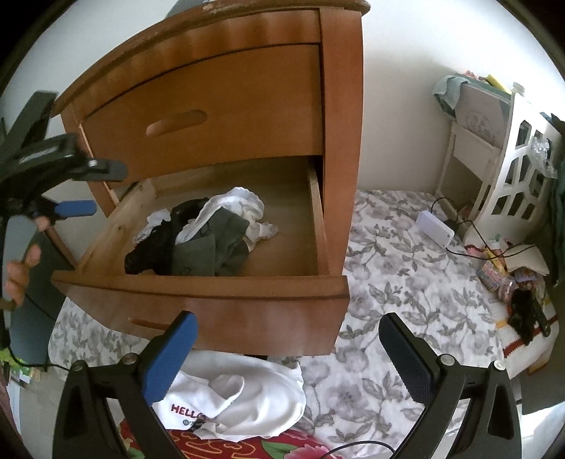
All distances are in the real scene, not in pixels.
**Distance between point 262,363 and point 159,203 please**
~38.1 cm

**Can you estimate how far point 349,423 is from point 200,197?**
~49.3 cm

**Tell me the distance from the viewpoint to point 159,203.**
~40.7 cm

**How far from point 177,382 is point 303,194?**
~35.0 cm

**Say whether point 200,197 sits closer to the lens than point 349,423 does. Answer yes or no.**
no

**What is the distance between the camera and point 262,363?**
~31.0 cm

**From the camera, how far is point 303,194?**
~37.6 cm

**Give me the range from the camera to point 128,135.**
~22.6 cm

